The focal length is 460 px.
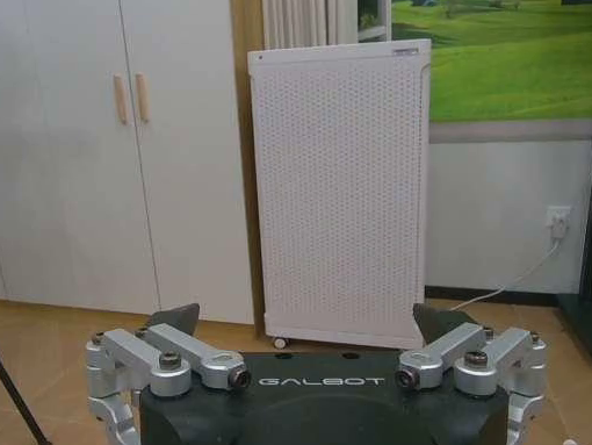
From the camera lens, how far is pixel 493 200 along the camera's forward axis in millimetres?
1889

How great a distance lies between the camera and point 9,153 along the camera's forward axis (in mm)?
1803

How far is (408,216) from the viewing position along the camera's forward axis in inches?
57.52

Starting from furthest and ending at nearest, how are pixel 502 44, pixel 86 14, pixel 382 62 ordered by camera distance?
1. pixel 502 44
2. pixel 86 14
3. pixel 382 62

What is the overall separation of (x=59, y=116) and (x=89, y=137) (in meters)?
0.15

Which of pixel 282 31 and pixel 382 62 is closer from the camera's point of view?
pixel 382 62

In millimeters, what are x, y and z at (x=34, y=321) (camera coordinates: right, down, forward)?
(-1143, 432, 1970)

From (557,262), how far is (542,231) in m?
0.14

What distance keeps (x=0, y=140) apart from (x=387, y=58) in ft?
5.05

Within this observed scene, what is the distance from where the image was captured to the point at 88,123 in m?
1.67

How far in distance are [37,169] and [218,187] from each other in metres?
0.79

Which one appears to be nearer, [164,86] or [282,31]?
[164,86]

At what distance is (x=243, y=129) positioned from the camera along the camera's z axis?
1.56 meters

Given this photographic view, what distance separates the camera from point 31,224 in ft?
6.18

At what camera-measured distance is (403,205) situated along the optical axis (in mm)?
1455

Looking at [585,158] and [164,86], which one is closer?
[164,86]

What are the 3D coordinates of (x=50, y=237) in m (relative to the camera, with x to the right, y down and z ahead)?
(-1.027, 0.064, 1.880)

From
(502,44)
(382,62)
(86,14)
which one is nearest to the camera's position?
(382,62)

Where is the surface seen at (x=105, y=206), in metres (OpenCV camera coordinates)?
(-0.747, -0.063, 1.766)

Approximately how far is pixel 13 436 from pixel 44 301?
76.1cm

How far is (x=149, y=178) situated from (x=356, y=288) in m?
0.85

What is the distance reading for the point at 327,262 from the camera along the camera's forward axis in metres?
1.58

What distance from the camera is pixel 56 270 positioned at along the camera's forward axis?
1925 millimetres
